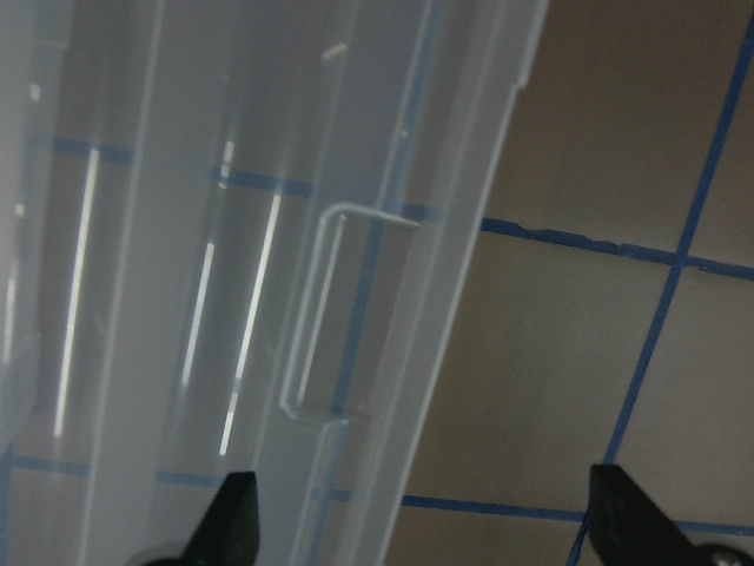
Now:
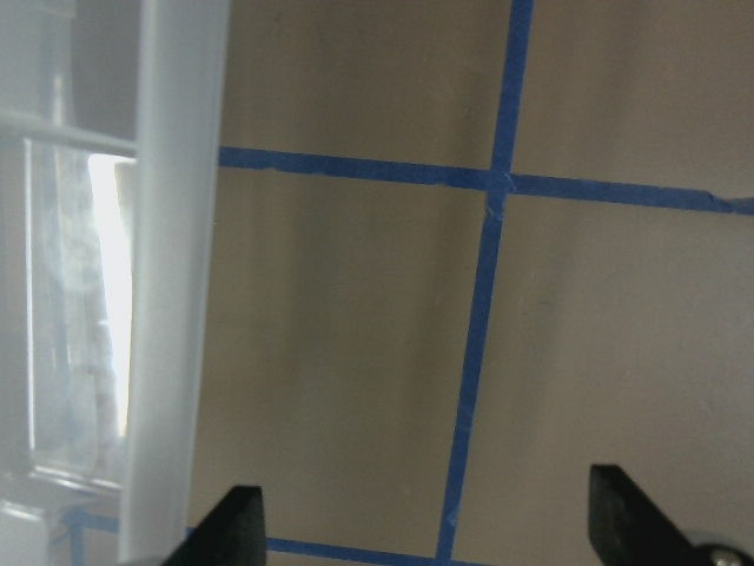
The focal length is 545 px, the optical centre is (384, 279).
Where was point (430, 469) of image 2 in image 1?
[318, 416]
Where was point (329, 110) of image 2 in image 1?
[261, 141]
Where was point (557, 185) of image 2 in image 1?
[419, 210]
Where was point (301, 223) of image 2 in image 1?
[232, 222]
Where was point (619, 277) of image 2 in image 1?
[457, 277]
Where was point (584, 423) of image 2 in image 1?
[431, 381]
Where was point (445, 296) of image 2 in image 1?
[337, 284]
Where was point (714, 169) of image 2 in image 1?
[520, 208]
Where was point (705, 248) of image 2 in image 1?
[513, 260]
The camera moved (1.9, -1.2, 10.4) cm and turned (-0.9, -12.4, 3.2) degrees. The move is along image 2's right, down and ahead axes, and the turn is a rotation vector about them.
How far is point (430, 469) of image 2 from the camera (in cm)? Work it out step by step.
Match in image 1: (318, 416)
Lens distortion: small
With the camera's turn undone = (318, 416) rotated by (0.9, 12.4, -3.2) degrees = (444, 407)
Disparity in y = 407 - 469 = -62 px
Pixels from centre = 407 - 279 = 128 px
Depth = (focal length * move down - pixels from centre * move ahead) / disparity = (545 * (-1.2) - 128 * 10.4) / (-62) = (-654 - 1331.2) / (-62) = -1985.2 / (-62) = 32.0 cm
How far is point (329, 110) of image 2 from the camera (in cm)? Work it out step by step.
Match in image 1: (261, 141)
Lens distortion: small
With the camera's turn undone = (261, 141) rotated by (0.9, 12.4, -3.2) degrees = (373, 139)
Disparity in x = 373 - 329 = 44 px
Pixels from centre = 373 - 384 = -11 px
Depth = (focal length * move right - pixels from centre * move ahead) / disparity = (545 * 1.9 - (-11) * 10.4) / 44 = (1035.5 - (-114.4)) / 44 = 1149.9 / 44 = 26.1 cm
